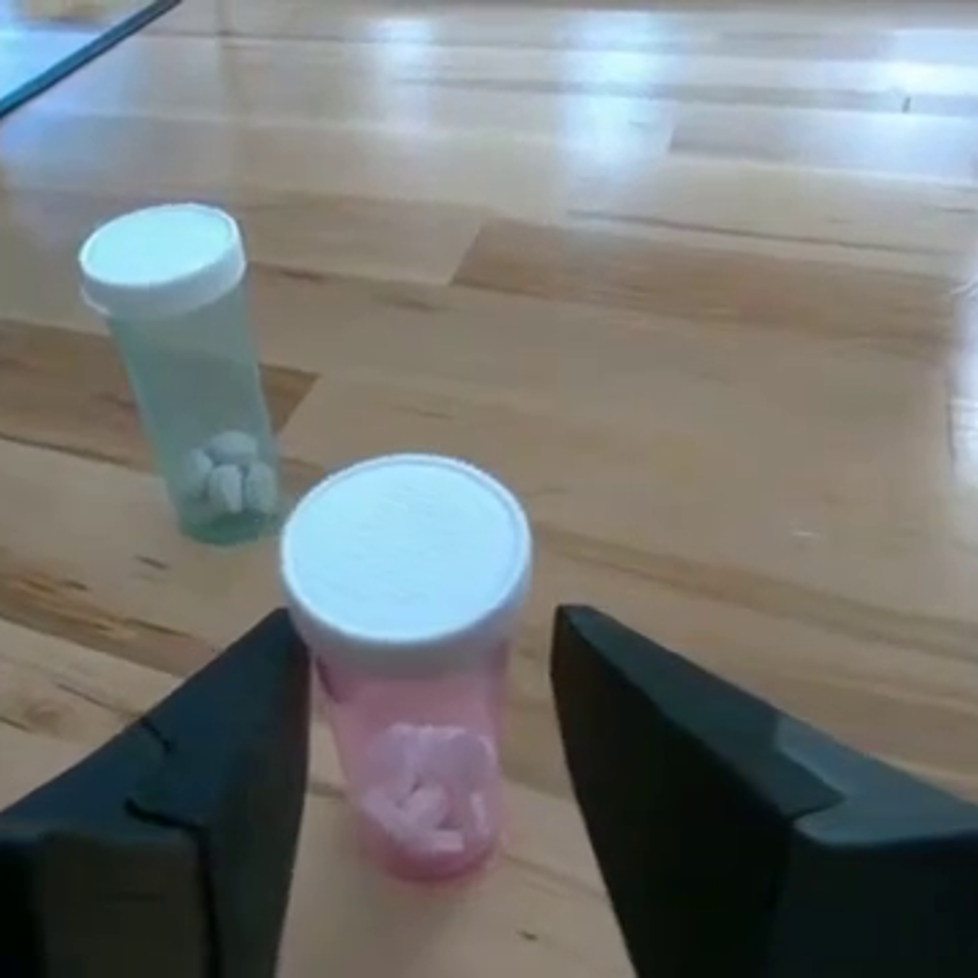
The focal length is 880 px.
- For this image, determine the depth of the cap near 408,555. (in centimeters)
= 8.9
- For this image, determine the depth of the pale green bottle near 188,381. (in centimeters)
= 15.0
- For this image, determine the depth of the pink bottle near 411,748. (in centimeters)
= 10.0
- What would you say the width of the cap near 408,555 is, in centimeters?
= 2.5
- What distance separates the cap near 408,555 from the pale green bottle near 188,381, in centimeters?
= 7.5
